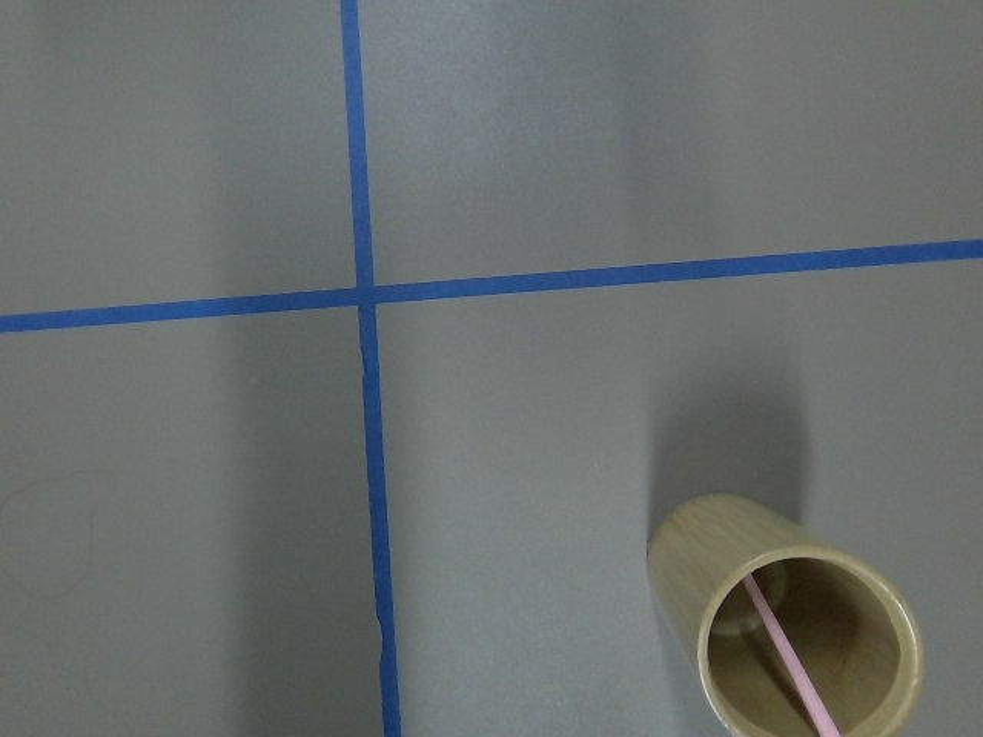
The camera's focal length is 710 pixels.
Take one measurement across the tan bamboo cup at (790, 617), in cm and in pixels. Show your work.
Actual span ≈ 7.4 cm
Endpoints: (697, 666), (878, 573)
Apparent span = √((878 − 697)² + (666 − 573)²) = 203 px
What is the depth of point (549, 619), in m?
0.390
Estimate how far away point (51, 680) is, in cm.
40.7
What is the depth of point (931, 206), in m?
0.382
